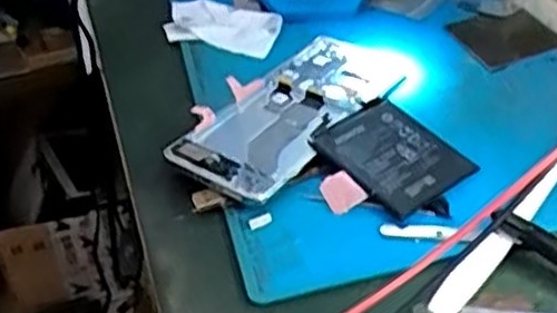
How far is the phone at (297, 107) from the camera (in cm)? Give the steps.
Edges: (207, 186), (390, 53)
Real size parallel to the image plane ≈ 14.1 cm
Size in the image = √((390 - 207)² + (186 - 53)²) = 226 px
Focal length ≈ 790 px
Distance = focal length · real size / size in the image = 790 · 14.1 / 226 = 49.3 cm
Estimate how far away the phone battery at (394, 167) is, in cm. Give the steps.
Edges: (310, 142), (478, 169)
Real size parallel to the image plane ≈ 9.8 cm
Size in the image = √((478 - 310)² + (169 - 142)²) = 170 px
Distance = focal length · real size / size in the image = 790 · 9.8 / 170 = 45.5 cm
